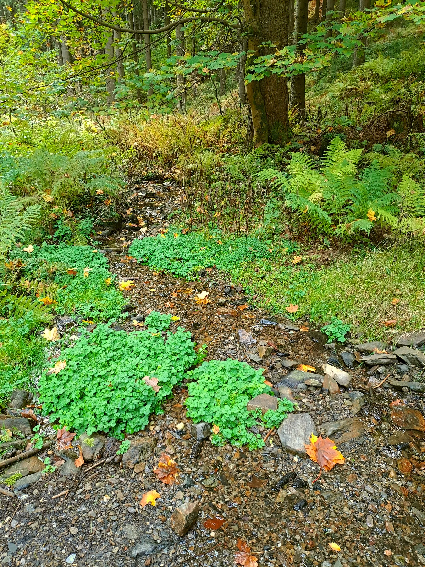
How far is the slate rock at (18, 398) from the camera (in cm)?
281.6
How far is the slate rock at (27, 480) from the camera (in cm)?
234.0
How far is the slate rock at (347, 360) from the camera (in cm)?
324.0
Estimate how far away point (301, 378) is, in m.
3.045
